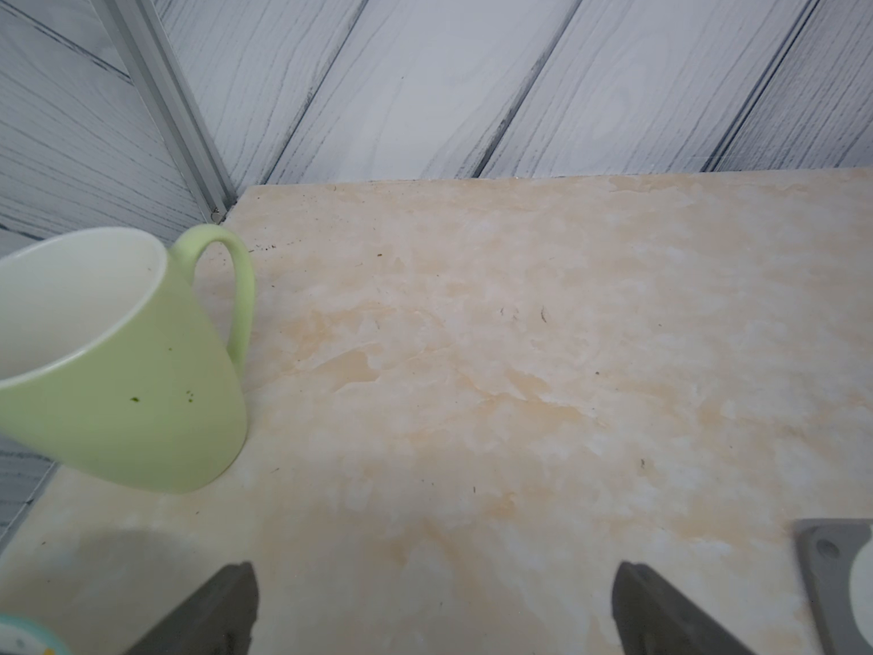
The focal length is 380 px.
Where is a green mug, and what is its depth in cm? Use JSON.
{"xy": [99, 380], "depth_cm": 12.0}
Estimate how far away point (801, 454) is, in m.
0.184
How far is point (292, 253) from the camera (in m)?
0.302
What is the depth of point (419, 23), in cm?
31.3
